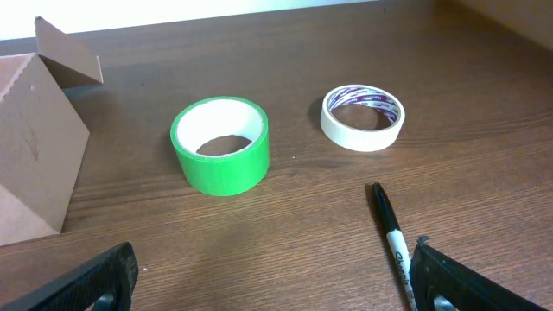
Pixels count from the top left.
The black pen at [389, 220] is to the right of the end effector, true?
Yes

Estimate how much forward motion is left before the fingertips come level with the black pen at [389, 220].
Something like 119 millimeters.

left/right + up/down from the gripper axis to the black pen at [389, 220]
It's 96 millimeters to the right and 77 millimeters down in the gripper's frame.

